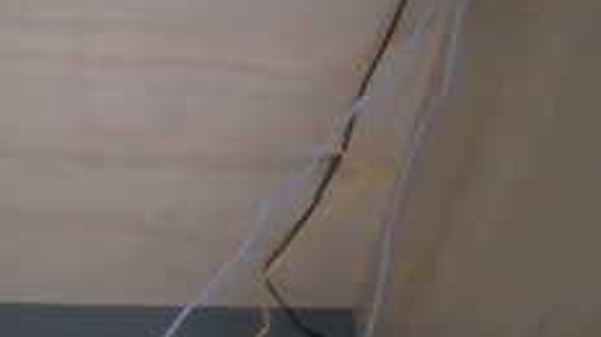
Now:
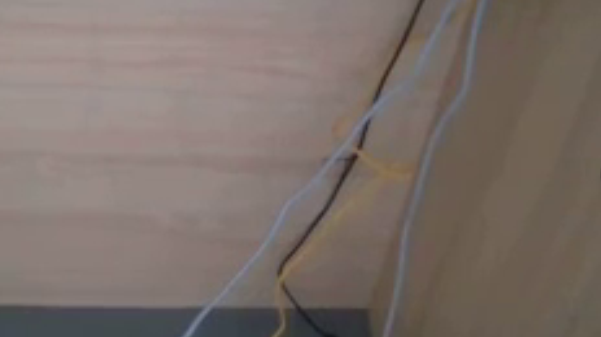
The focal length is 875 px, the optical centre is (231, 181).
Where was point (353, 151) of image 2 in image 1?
[337, 151]
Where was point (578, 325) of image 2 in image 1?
[553, 325]
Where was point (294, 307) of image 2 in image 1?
[279, 306]
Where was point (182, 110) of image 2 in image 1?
[166, 108]
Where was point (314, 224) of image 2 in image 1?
[299, 223]
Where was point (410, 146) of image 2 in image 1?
[394, 146]
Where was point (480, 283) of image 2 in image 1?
[460, 283]
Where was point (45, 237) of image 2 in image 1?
[30, 234]
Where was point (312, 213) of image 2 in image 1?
[297, 212]
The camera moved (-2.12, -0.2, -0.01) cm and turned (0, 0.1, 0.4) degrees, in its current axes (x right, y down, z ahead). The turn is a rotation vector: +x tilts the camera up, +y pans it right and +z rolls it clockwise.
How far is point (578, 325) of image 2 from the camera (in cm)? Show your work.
Same point in image 1: (553, 325)
Lens distortion: small
Corrected for the turn = (553, 325) rotated by (0, -0.1, -0.4) degrees = (552, 323)
Parallax in x = 552 - 578 = -26 px
Pixels from centre = 552 - 231 = 321 px
Depth = (focal length * move right - pixels from centre * move ahead) / parallax = (875 * (-2.12) - 321 * (-0.01)) / (-26) = (-1855 - (-3.21)) / (-26) = -1851.79 / (-26) = 71.2 cm
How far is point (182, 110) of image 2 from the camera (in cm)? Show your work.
Same point in image 1: (166, 108)
Lens distortion: small
Corrected for the turn = (166, 108) rotated by (0, -0.1, -0.4) degrees = (164, 108)
Parallax in x = 164 - 182 = -18 px
Pixels from centre = 164 - 231 = -67 px
Depth = (focal length * move right - pixels from centre * move ahead) / parallax = (875 * (-2.12) - (-67) * (-0.01)) / (-18) = (-1855 - 0.67) / (-18) = -1855.67 / (-18) = 103.1 cm
